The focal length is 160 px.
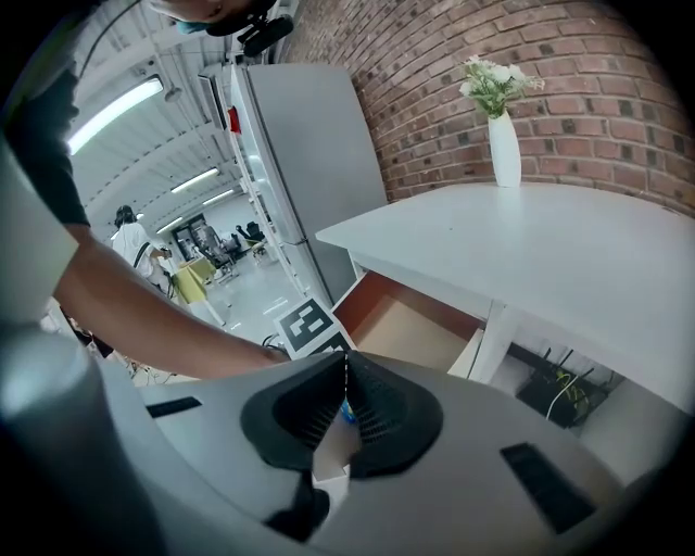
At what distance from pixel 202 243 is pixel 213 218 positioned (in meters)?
0.776

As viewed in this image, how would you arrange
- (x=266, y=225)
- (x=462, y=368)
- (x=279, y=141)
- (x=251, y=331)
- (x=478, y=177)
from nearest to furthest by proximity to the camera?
(x=462, y=368)
(x=478, y=177)
(x=279, y=141)
(x=266, y=225)
(x=251, y=331)

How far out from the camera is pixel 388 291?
44.3 cm

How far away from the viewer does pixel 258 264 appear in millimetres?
3745

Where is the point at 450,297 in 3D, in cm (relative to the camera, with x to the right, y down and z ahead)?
(12.2, 2.7, 17.8)

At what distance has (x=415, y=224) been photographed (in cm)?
21.5

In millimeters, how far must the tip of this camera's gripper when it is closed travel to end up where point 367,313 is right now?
357

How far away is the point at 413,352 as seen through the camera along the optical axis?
12.25 inches

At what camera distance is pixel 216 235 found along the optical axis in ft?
12.814

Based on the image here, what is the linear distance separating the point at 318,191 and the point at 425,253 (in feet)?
2.099

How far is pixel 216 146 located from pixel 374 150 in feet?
13.370

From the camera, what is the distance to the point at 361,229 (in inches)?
10.84

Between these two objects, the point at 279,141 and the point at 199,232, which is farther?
the point at 199,232

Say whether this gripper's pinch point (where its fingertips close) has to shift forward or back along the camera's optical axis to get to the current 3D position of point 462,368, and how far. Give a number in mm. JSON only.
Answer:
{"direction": "forward", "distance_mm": 62}

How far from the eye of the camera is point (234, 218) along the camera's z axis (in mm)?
4058

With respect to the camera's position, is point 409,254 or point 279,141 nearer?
point 409,254

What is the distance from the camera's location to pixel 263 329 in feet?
5.161

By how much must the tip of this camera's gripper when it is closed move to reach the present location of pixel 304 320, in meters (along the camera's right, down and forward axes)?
(-0.047, 0.005, 0.091)

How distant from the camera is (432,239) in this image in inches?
6.13

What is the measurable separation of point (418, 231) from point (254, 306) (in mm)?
2340

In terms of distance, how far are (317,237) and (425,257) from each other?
0.269 m

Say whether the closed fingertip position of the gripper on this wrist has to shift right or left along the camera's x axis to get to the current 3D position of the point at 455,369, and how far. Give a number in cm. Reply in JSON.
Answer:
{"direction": "right", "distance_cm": 14.4}

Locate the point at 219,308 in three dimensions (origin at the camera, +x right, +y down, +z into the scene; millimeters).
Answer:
(-2134, 572, 2306)

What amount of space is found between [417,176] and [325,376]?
0.863 m

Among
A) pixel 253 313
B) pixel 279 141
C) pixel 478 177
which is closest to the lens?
pixel 478 177

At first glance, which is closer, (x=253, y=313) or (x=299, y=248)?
(x=299, y=248)

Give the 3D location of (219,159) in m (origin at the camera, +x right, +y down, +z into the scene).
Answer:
(-3.213, -2.894, 2.988)
